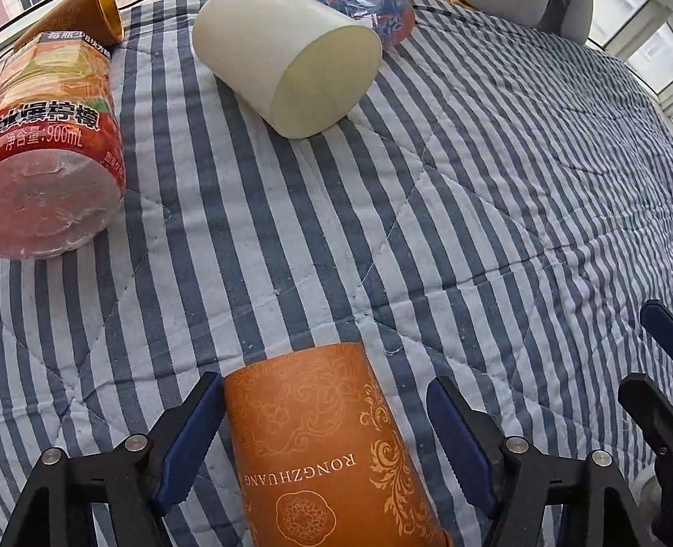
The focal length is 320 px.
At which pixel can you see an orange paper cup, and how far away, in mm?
(331, 472), 76 mm

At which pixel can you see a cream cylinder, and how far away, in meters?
(294, 56), 0.118 meters

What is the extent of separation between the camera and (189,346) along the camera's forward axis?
0.450ft

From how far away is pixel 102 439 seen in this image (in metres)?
0.112

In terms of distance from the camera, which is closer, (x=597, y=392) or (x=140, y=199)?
(x=140, y=199)

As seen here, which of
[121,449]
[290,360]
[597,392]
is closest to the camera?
[121,449]

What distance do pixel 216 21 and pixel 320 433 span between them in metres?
0.198

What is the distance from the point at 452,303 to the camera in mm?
171

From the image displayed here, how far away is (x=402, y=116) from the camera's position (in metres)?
0.205

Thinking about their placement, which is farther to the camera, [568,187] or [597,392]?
[568,187]

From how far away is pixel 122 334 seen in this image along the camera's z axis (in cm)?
13.1

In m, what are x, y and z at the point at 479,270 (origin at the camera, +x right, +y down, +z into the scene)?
(0.086, -0.003, 0.181)

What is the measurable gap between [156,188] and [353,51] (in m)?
0.125

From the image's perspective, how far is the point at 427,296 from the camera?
16.9 centimetres

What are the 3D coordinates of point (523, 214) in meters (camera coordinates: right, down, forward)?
(0.135, -0.043, 0.204)

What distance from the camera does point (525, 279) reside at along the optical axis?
187 mm

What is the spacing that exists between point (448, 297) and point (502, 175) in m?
0.112

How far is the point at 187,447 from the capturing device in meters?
0.075

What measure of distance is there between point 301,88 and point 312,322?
11.4 cm

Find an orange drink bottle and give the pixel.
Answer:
(46, 156)
